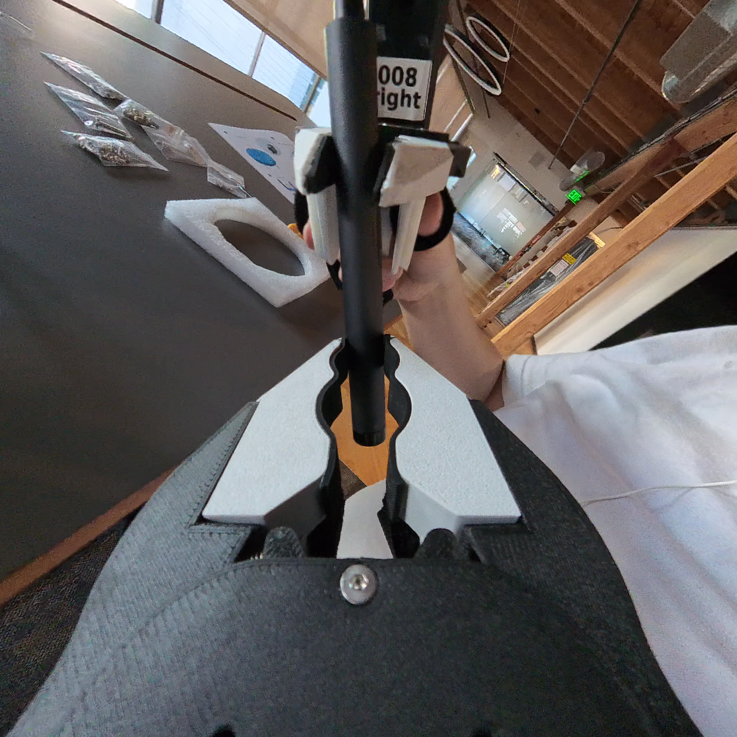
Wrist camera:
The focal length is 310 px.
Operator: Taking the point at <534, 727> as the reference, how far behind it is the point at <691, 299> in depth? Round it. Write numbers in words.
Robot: three hundred eighty-seven centimetres
